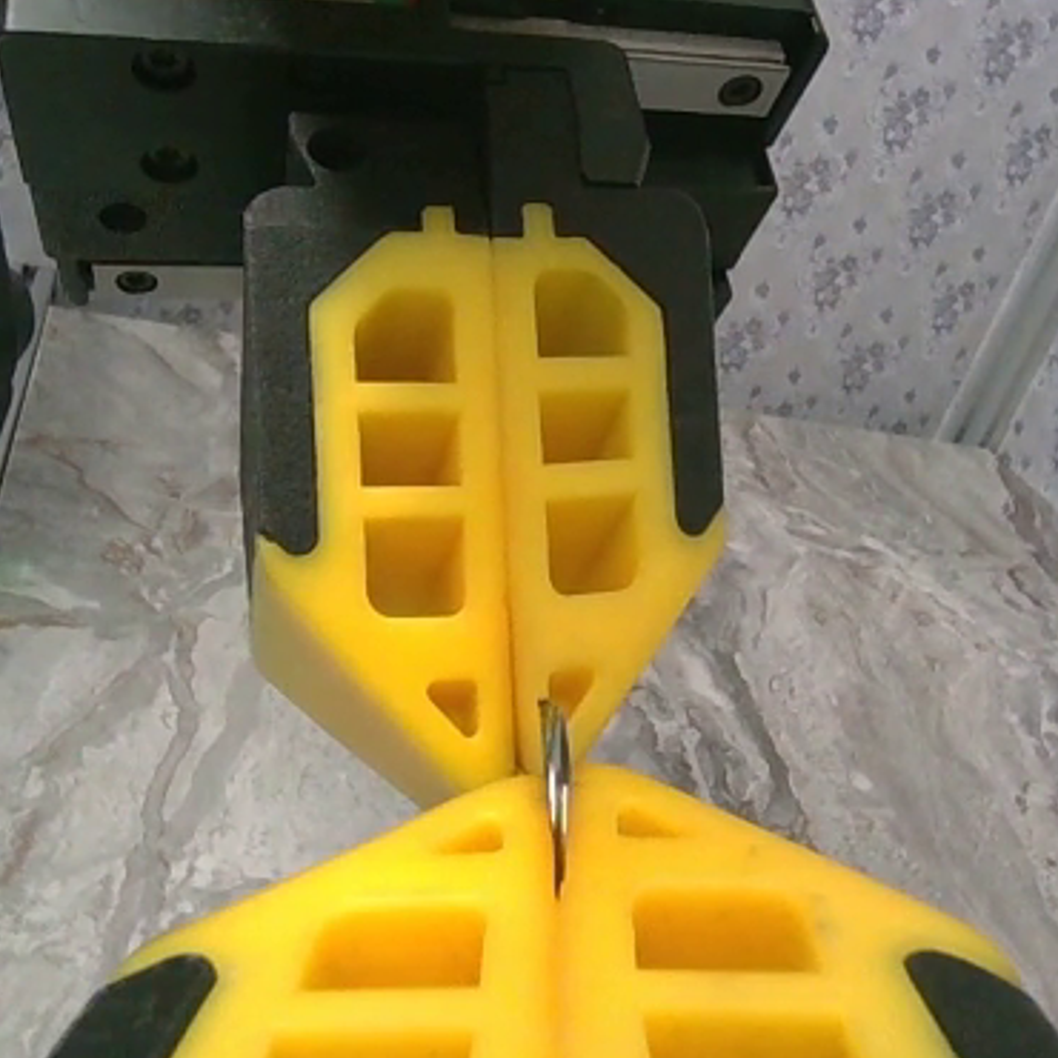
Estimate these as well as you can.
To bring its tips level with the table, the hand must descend 9.2 in.
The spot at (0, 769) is 0.0 in above the table.
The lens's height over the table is 12.0 in.
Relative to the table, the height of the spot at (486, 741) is 9.0 in.
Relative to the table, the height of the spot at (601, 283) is 10.4 in.
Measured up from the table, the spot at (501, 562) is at 9.5 in.
